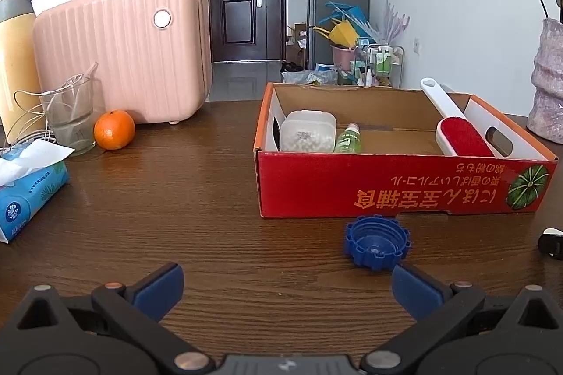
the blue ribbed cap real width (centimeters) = 5.3
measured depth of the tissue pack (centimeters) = 25.9
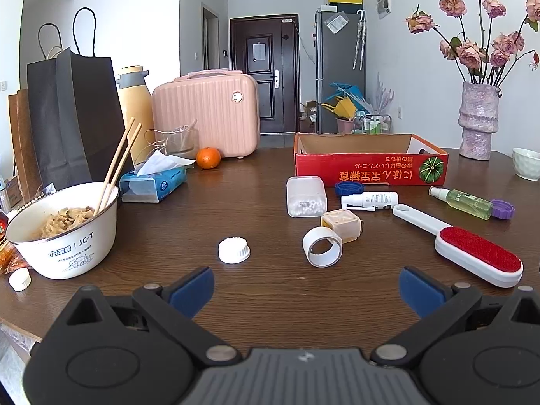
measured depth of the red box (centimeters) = 58.0
